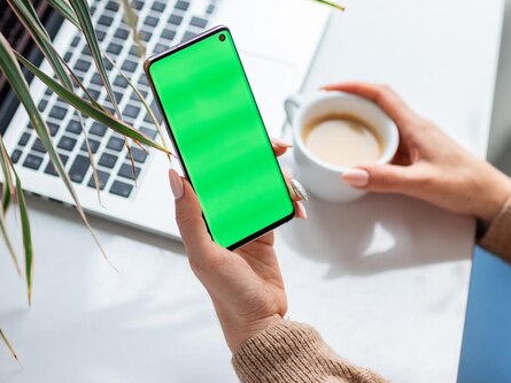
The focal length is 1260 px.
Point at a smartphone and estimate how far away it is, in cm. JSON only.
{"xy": [219, 137], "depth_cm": 98.8}
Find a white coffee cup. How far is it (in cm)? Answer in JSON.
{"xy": [316, 166], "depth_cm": 104.6}
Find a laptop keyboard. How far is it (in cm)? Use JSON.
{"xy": [161, 29], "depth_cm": 116.5}
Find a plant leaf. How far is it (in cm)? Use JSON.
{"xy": [8, 62], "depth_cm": 80.1}
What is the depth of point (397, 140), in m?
1.065
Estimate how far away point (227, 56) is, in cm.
97.9
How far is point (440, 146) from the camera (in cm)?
108.3
